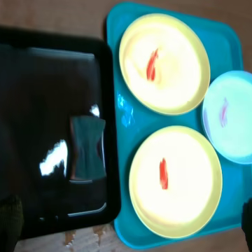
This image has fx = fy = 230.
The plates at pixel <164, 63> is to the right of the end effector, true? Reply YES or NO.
YES
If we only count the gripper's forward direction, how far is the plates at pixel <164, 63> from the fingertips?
around 36.2 cm
